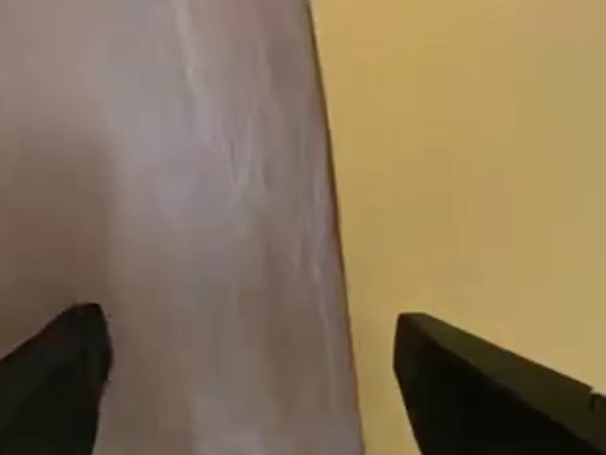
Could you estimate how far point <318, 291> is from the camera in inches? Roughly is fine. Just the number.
5

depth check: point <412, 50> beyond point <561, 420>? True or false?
True.

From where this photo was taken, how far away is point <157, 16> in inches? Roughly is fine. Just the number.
4

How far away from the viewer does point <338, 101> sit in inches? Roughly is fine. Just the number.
5

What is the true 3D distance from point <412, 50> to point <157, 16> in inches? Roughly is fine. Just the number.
2

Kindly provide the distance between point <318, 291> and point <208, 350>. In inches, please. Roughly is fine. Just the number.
1

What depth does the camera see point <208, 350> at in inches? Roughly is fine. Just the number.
4

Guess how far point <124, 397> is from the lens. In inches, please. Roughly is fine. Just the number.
4

